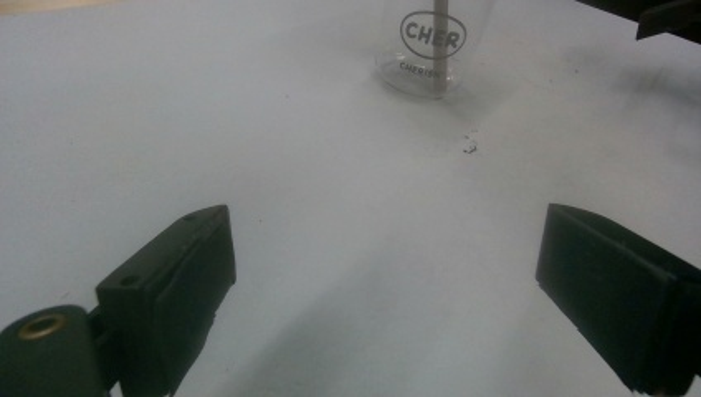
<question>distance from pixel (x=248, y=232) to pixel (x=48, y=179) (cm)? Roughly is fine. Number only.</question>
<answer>10</answer>
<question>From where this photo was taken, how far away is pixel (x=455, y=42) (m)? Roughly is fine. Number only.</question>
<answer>0.23</answer>
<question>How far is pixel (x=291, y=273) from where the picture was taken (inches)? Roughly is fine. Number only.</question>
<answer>6</answer>
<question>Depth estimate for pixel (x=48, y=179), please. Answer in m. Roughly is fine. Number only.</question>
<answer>0.18</answer>
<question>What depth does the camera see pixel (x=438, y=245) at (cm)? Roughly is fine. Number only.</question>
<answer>18</answer>
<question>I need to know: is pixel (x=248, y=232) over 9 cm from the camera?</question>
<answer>yep</answer>
